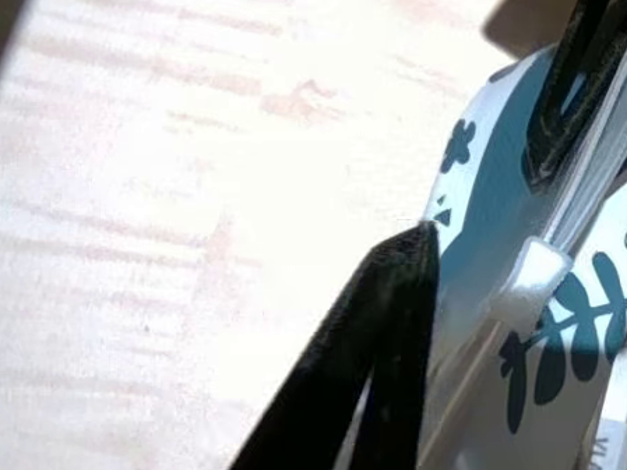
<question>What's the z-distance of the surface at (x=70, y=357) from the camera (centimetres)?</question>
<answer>Approximately 28.9 centimetres.</answer>
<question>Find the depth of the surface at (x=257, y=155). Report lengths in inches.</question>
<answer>The camera is 11.7 inches from the surface at (x=257, y=155).</answer>
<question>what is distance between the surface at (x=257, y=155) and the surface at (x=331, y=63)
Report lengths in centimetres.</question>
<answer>Just about 3.8 centimetres.</answer>
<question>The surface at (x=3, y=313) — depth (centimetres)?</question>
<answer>About 29.5 centimetres from the camera.</answer>
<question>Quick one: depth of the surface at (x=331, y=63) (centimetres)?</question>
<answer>Close to 30.2 centimetres.</answer>
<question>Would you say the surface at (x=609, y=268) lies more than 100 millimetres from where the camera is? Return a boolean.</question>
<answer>true</answer>
